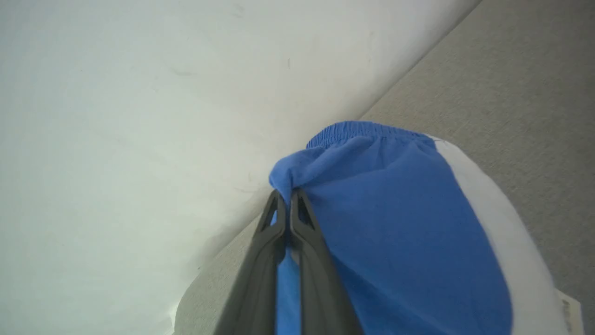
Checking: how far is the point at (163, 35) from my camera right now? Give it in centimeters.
21.9 centimeters
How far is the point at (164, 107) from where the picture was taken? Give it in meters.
0.266 meters
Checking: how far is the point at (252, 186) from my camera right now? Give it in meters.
0.447 meters
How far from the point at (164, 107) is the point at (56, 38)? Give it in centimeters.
10.7 centimeters
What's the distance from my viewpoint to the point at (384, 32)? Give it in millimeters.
363 millimeters
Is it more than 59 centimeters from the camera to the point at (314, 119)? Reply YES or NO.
NO
